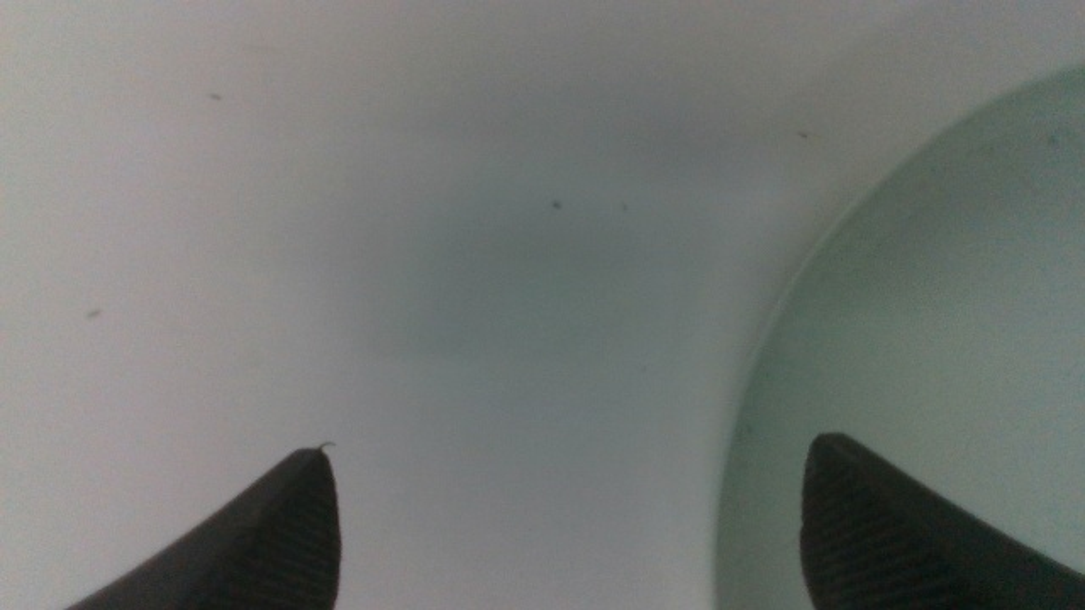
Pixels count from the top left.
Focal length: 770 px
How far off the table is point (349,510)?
0.0cm
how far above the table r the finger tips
3.7cm
